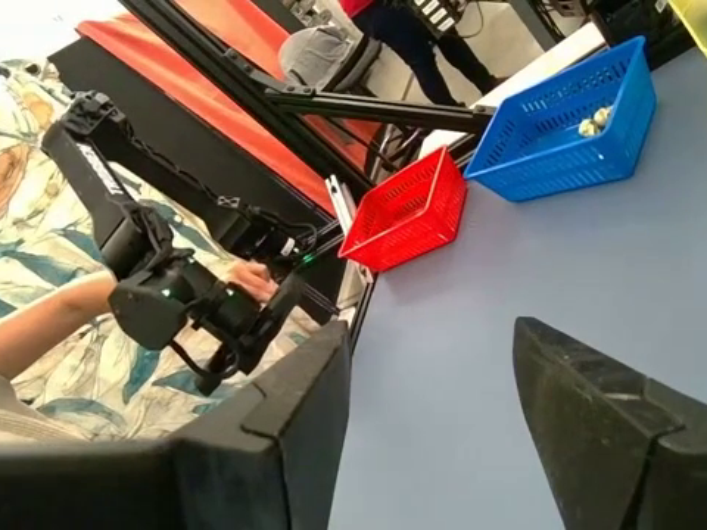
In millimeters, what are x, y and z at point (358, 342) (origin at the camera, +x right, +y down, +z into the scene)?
(7, 88, 551)

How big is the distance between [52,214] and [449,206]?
5.529 ft

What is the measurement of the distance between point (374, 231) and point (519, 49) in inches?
74.86

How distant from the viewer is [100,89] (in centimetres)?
210.5

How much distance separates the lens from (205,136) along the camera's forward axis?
7.797 feet

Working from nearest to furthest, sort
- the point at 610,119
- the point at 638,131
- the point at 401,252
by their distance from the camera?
the point at 610,119 < the point at 638,131 < the point at 401,252

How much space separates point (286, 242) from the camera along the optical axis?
826mm

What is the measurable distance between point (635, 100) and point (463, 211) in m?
0.220

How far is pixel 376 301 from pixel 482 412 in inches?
10.02

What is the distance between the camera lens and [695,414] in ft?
0.195

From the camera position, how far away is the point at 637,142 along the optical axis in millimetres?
363

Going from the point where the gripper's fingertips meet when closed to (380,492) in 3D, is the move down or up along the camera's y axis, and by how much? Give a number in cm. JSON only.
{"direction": "down", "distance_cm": 16.0}

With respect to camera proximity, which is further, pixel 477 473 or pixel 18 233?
pixel 18 233

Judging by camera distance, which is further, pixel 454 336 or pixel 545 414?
pixel 454 336

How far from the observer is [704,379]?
234 millimetres

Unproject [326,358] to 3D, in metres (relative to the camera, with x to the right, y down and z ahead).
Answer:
(-0.005, 0.016, 0.083)

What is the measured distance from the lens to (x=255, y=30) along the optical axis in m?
2.988

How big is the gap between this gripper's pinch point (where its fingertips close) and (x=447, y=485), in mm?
261

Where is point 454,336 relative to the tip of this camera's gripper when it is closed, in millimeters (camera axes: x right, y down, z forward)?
(72, 45, 311)

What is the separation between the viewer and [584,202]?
389 millimetres

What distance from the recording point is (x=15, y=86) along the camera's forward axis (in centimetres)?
180.7

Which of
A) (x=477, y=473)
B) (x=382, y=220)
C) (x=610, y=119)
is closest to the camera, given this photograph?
(x=477, y=473)

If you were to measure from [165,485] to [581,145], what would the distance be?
382mm

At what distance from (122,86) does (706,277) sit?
240.6 centimetres

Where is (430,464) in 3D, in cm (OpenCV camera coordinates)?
(5.7, 14.7, 35.1)

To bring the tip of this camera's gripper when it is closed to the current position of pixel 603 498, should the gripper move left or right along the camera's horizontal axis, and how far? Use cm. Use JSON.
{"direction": "right", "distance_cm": 1.9}

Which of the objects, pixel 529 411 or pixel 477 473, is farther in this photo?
pixel 477 473
